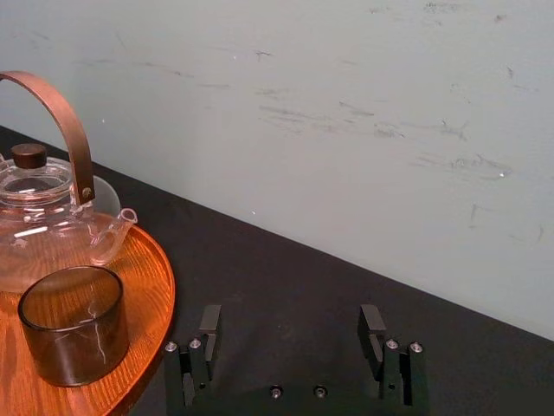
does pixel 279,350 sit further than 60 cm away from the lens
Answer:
No
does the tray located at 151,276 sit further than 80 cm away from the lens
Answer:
No
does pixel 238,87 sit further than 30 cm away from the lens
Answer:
Yes
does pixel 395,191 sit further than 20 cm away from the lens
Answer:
Yes
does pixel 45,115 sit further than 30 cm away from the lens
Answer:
Yes
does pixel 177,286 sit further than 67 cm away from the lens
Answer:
No
